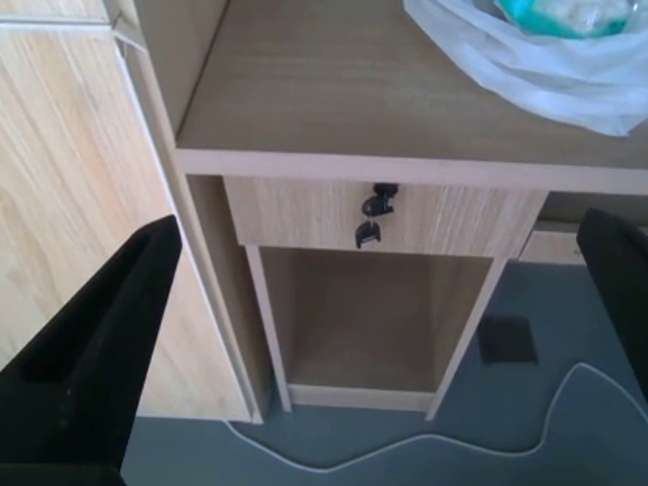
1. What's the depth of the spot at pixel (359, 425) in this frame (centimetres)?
101.5 centimetres
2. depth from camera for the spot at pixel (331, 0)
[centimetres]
57.6 centimetres
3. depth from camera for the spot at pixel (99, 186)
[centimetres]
45.1 centimetres
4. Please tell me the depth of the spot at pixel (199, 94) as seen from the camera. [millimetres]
466 millimetres
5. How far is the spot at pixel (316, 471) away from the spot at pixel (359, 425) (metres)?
0.121 metres
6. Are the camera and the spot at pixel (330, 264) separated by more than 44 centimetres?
Yep
